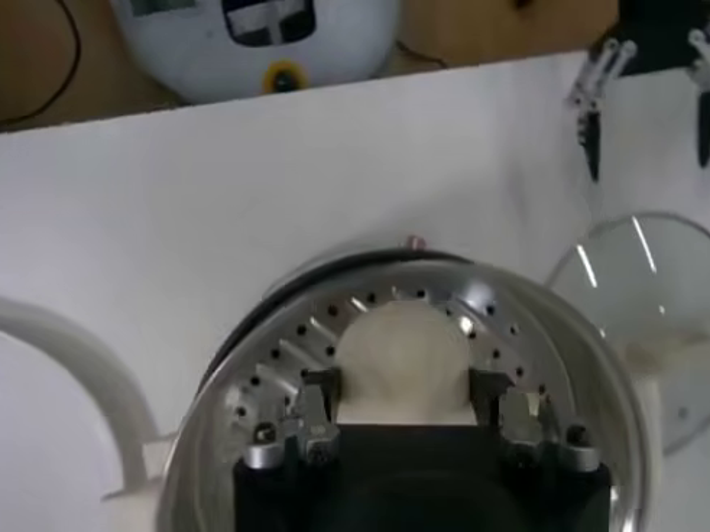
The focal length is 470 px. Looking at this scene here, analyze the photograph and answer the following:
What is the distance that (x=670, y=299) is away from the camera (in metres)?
0.531

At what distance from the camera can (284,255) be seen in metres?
0.464

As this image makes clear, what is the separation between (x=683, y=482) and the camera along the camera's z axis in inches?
21.93

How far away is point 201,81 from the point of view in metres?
0.961

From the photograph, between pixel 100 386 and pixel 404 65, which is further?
pixel 404 65

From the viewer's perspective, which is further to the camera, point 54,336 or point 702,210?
point 702,210

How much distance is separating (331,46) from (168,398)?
2.563 feet

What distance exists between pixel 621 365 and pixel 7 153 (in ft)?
1.672

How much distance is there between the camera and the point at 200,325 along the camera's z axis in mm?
457

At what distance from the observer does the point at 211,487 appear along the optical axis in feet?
0.953

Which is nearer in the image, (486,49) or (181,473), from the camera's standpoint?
(181,473)

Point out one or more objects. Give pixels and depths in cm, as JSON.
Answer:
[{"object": "perforated floor", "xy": [276, 379], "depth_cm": 32.0}]

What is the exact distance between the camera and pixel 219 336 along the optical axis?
46.1cm

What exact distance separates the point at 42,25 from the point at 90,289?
0.931m

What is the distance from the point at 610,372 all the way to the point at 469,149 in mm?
275

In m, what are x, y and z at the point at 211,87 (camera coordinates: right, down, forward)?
(-0.285, -0.357, 0.964)

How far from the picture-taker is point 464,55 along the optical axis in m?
1.203

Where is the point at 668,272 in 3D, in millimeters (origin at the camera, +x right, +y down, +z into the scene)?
(365, 8, 527)
